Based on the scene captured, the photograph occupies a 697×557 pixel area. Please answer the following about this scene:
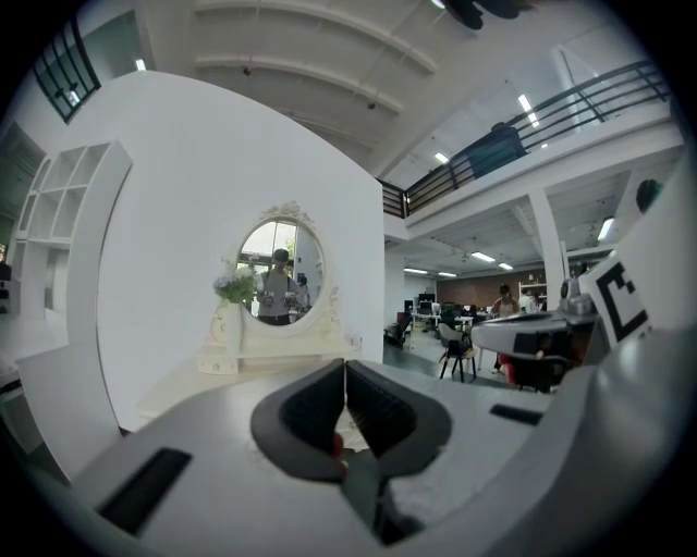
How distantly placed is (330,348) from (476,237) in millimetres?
4383

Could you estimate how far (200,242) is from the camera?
0.62m

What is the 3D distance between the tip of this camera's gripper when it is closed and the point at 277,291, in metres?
0.75

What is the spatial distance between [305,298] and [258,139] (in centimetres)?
102.7

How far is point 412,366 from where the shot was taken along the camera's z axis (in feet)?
8.50

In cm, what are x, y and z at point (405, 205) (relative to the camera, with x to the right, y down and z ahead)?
(131.9, -174.7, 353.6)

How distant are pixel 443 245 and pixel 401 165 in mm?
2646

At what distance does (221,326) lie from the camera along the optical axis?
1.917 ft

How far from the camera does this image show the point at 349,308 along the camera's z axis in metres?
0.94

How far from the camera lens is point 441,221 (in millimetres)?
2661

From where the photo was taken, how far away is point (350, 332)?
920 mm

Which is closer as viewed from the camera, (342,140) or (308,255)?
(308,255)

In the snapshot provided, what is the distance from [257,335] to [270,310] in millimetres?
132

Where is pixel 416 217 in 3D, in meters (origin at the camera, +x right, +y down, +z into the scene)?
(1.375, -1.283, 3.101)

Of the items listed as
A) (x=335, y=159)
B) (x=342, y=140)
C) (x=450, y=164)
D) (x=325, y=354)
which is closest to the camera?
(x=325, y=354)

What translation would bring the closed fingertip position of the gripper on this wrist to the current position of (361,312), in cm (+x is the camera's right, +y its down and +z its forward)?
(6.4, 14.6, 86.6)

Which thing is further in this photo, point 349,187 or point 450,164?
point 450,164

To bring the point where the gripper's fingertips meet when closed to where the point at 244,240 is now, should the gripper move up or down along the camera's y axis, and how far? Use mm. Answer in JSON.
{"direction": "up", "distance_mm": 241}

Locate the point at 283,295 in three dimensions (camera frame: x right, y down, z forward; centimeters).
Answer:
(-32.4, 7.8, 78.2)

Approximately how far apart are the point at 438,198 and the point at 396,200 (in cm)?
100.1

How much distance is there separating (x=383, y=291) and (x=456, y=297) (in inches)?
208.43

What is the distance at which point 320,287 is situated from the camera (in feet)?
2.87

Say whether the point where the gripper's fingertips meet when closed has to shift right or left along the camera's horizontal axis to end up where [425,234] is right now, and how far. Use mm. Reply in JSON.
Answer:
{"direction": "right", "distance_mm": 1523}

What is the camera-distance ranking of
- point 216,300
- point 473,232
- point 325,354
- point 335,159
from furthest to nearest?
point 473,232 > point 335,159 > point 325,354 > point 216,300

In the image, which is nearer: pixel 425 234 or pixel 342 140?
pixel 425 234

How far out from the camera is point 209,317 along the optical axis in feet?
1.99

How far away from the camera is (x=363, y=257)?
3.385 ft
